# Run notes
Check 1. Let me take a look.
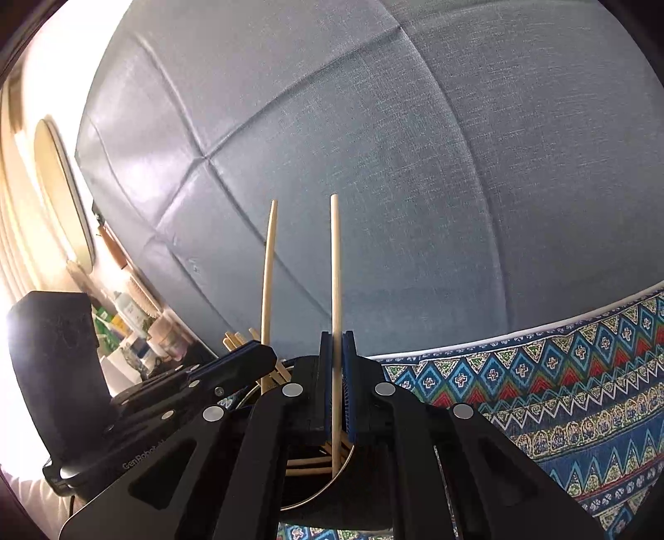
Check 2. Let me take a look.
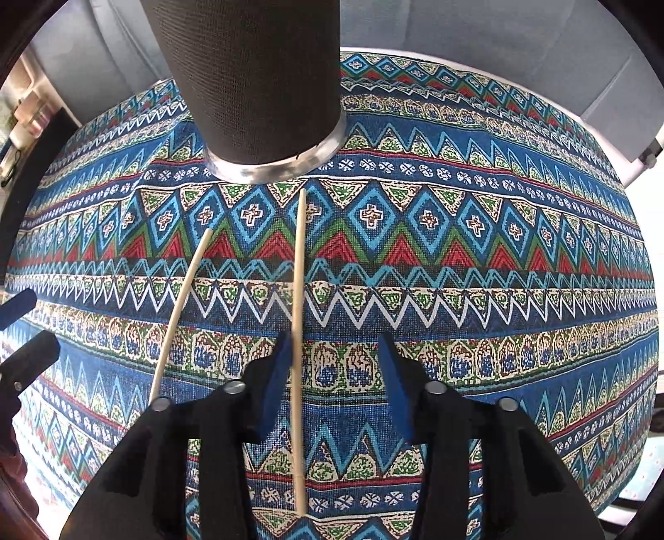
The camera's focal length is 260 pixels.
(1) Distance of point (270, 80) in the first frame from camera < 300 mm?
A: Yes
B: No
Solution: A: Yes
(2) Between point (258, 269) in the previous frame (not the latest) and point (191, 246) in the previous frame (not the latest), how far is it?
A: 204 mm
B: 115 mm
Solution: B: 115 mm
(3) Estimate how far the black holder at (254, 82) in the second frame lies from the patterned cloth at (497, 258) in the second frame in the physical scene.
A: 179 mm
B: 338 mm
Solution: A: 179 mm
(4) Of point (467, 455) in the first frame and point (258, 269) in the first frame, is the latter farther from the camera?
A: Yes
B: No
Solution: A: Yes
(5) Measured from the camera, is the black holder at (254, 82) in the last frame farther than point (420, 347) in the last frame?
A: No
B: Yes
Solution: A: No
